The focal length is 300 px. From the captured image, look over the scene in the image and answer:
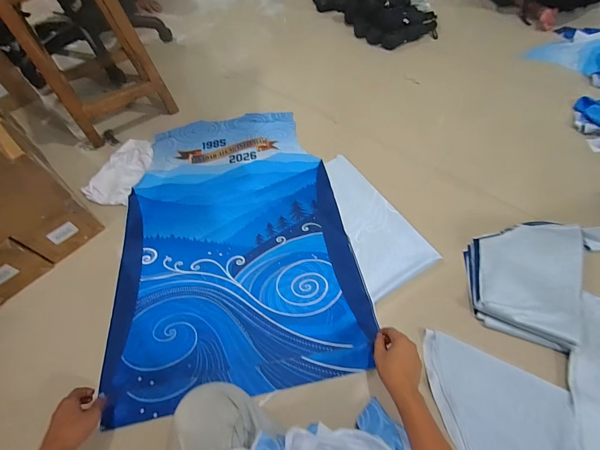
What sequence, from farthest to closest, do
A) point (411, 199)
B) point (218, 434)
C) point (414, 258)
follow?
point (411, 199)
point (414, 258)
point (218, 434)

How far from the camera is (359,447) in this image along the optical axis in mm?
470

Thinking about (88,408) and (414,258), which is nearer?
(88,408)

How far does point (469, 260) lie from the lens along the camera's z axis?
2.492 feet

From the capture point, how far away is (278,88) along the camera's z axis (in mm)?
1266

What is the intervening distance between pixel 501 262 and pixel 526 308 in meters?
0.122

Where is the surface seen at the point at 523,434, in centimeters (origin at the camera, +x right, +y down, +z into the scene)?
(41.2, 38.7, 55.9)

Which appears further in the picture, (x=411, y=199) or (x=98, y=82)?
(x=98, y=82)

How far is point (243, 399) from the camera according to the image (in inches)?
20.14

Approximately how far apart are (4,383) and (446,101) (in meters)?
1.620

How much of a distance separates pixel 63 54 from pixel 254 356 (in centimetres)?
169.8

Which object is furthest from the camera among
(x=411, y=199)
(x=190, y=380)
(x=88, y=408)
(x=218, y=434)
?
(x=411, y=199)

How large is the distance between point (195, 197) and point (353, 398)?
27.29 inches

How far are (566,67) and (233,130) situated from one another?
4.446 ft

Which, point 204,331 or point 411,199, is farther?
point 411,199

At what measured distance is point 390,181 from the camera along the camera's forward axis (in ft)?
3.550

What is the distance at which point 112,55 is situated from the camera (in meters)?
1.258

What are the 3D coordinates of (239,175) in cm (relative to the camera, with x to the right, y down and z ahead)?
(-19.4, -15.9, 97.4)

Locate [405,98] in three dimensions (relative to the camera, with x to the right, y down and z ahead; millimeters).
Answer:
(410, -492, 1174)

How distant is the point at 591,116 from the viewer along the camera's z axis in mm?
981

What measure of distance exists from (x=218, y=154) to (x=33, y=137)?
0.741 meters

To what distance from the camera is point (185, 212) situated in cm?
88.9

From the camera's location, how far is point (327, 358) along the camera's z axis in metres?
0.656
